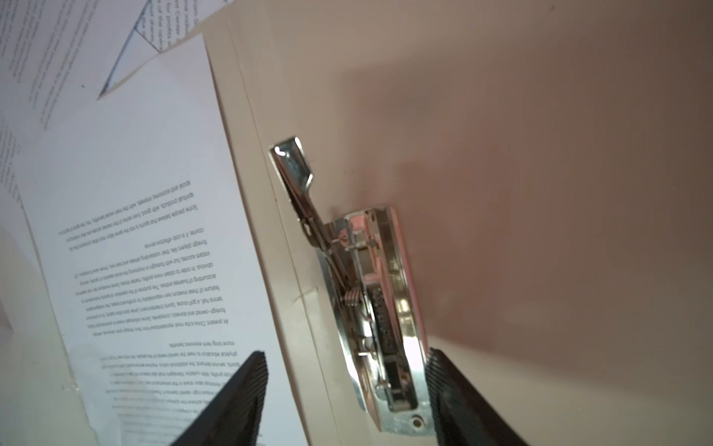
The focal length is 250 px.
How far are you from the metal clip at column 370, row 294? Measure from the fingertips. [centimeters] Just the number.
2.7
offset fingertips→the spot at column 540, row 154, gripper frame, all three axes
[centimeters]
7.3 to the right, 6.7 up, 2.9 forward
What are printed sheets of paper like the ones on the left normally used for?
They are normally used for reading written information.
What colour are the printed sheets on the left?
The printed sheets are white.
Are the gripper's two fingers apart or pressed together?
The two fingers are apart.
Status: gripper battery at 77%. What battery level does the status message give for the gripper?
77%
